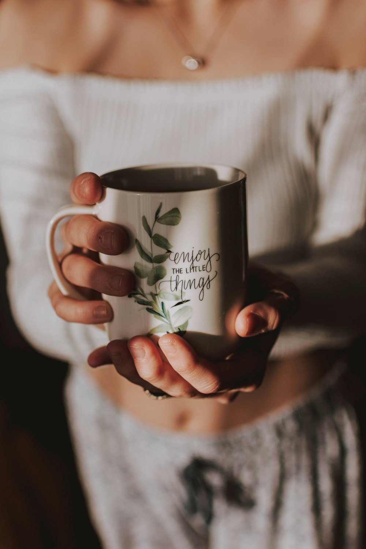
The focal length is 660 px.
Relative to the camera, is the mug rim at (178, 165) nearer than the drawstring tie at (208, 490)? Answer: yes
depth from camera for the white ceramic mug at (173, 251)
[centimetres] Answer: 33.8 centimetres from the camera.
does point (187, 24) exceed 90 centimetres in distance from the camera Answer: no
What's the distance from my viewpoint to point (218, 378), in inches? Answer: The camera is 14.6 inches from point (218, 378).
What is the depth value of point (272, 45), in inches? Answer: The camera is 23.3 inches from point (272, 45).
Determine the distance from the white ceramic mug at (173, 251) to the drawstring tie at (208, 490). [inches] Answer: I get 12.7 inches.
